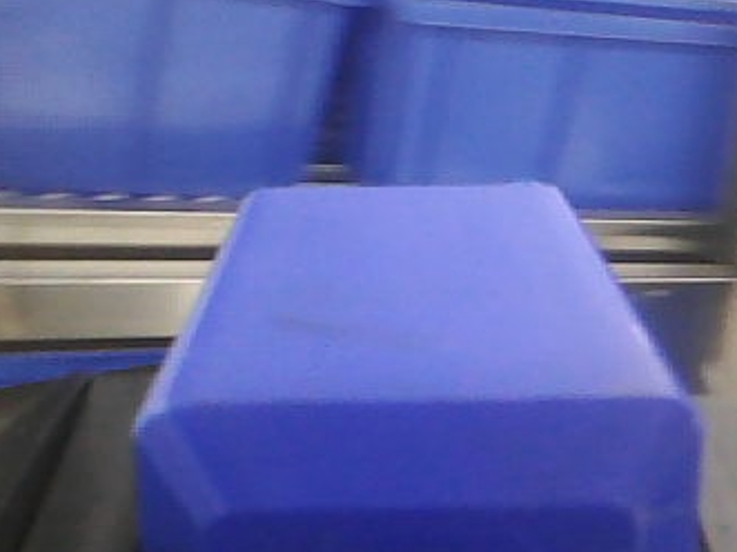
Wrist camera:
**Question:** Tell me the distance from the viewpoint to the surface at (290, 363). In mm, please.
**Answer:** 87 millimetres

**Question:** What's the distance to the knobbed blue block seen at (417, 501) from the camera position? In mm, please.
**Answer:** 80 millimetres

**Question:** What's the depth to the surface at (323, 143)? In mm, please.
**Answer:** 831 millimetres

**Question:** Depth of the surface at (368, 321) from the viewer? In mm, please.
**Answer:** 94 millimetres

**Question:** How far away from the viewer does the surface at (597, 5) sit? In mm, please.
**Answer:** 757 millimetres

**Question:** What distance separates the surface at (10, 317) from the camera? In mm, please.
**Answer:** 652 millimetres

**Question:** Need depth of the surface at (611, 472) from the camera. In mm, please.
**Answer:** 81 millimetres

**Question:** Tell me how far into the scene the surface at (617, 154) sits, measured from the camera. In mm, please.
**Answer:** 812 millimetres

